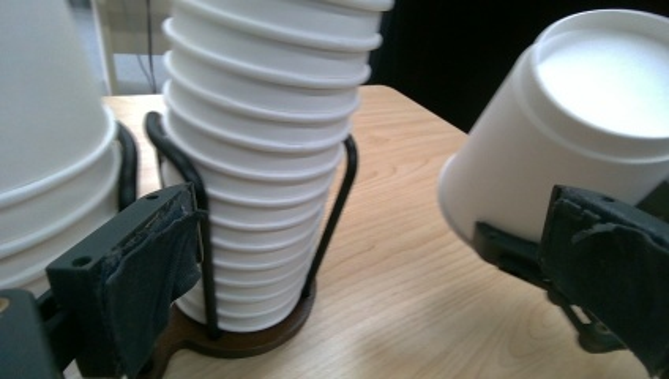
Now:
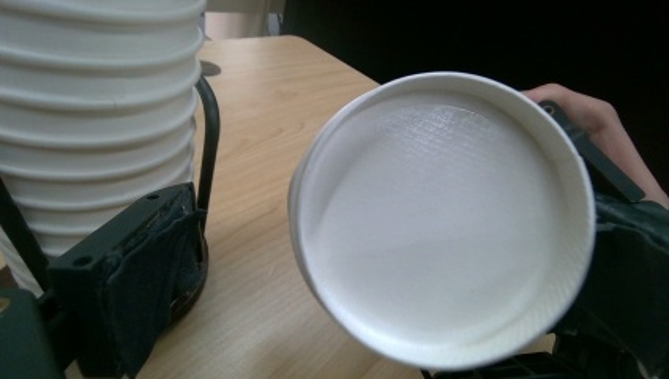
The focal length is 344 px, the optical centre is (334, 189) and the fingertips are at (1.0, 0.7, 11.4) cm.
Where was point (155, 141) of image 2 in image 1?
[312, 180]
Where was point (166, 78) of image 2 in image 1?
[335, 129]
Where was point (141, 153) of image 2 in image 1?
[301, 190]
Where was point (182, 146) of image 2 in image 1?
[325, 185]
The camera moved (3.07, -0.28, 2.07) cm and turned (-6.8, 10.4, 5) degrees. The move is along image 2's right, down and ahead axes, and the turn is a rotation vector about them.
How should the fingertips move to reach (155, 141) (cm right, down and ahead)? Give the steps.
Match in image 1: (312, 180)
Lens distortion: small
Without the rotation = (312, 180) rotated by (6.8, -10.4, -5) degrees = (245, 143)
Shift in x = 245 − 155 = 90 px
Pixels from centre = 245 − 334 = -89 px
Depth = (focal length × move right − pixels from centre × move ahead) ÷ shift = (344 × 3.07 − (-89) × 2.07) ÷ 90 = (1056.08 − (-184.23)) ÷ 90 = 1240.31 ÷ 90 = 13.8 cm
Right of the camera = (x − centre x) × depth ÷ focal length = (155 − 334) × 13.8 ÷ 344 = -7.2 cm
Down from the camera = (y − centre y) × depth ÷ focal length = (141 − 189) × 13.8 ÷ 344 = -1.9 cm
From the fingertips = (right, down, depth) − fingertips = (-7.2, -1.9, 13.8) − (1.0, 0.7, 11.4) = (-8.2, -2.6, 2.4) cm
Would closing now pinch that exact spot? no
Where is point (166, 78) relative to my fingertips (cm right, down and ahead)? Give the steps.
Match in image 1: (335, 129)
Lens distortion: small
Without the rotation = (335, 129) rotated by (6.8, -10.4, -5) degrees = (264, 87)
Shift in x = 264 − 166 = 98 px
Pixels from centre = 264 − 334 = -70 px
Depth = (focal length × move right − pixels from centre × move ahead) ÷ shift = (344 × 3.07 − (-70) × 2.07) ÷ 98 = (1056.08 − (-144.9)) ÷ 98 = 1200.98 ÷ 98 = 12.3 cm
Right of the camera = (x − centre x) × depth ÷ focal length = (166 − 334) × 12.3 ÷ 344 = -6.0 cm
Down from the camera = (y − centre y) × depth ÷ focal length = (78 − 189) × 12.3 ÷ 344 = -4.0 cm
From the fingertips = (right, down, depth) − fingertips = (-6.0, -4.0, 12.3) − (1.0, 0.7, 11.4) = (-7.0, -4.7, 0.9) cm
Would closing now pinch that exact spot? no
